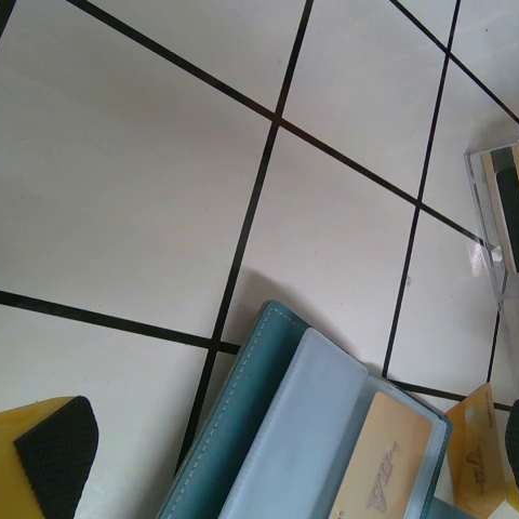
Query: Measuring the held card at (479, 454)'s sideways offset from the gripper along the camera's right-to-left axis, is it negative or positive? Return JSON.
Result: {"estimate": "negative"}
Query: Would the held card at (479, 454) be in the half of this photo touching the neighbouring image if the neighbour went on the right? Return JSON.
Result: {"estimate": "yes"}
